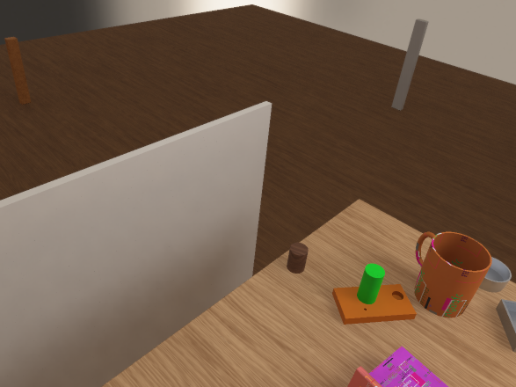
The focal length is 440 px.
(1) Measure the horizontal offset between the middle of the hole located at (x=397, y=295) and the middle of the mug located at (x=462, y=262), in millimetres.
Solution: Roughly 89 mm.
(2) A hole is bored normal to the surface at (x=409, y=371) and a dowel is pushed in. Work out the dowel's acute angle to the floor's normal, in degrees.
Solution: Roughly 0 degrees.
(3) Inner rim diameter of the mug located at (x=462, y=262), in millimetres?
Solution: Roughly 93 mm.
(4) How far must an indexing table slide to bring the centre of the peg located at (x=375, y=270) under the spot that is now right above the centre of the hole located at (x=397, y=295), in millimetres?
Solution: Roughly 60 mm.
